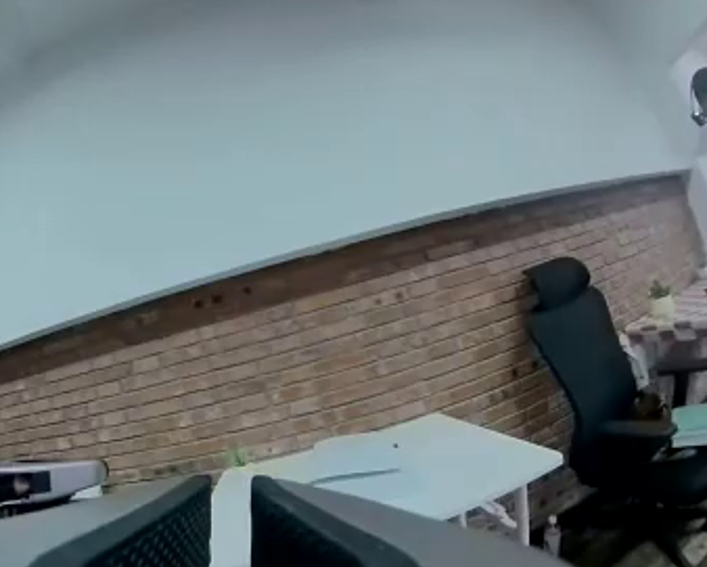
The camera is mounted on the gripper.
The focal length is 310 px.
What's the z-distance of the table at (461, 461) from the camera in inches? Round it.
27 in.

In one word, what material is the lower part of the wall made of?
Brick

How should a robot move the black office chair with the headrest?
Push it slowly and steadily by its backrest so that it doesn't tip or bump into the furniture nearby.

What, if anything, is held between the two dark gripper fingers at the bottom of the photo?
Nothing obvious

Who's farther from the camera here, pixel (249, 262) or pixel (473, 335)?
Pixel (473, 335).

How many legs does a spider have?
Eight legs

